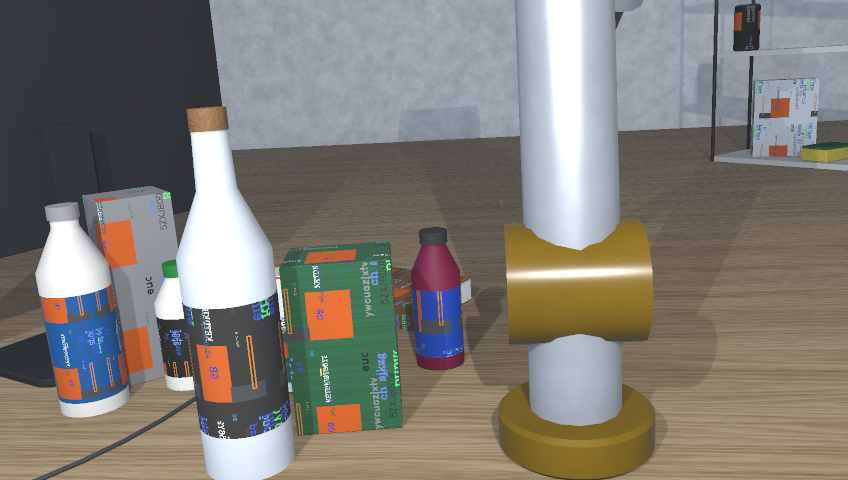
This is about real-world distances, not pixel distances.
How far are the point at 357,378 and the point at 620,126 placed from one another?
2.666 m

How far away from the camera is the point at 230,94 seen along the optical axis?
3318 millimetres

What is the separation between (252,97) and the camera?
10.852ft

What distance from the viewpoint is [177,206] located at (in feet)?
3.460

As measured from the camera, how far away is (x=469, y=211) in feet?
5.431

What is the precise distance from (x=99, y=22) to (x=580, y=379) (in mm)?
736

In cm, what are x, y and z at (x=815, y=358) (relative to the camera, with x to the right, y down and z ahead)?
(40.8, 12.3, 77.9)

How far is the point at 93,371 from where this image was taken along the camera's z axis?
744 millimetres

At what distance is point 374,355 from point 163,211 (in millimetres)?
308

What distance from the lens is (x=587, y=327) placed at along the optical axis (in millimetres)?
571

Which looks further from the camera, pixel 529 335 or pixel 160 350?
pixel 160 350

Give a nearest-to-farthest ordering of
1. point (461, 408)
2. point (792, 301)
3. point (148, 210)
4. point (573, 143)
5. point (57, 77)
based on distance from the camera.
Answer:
point (573, 143), point (461, 408), point (148, 210), point (57, 77), point (792, 301)

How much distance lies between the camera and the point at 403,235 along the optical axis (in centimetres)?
146.3

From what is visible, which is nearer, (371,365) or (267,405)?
(267,405)

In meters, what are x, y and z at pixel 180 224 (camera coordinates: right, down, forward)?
(-0.560, -0.036, 1.719)

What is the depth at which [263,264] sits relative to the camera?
590mm

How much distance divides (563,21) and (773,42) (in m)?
2.798
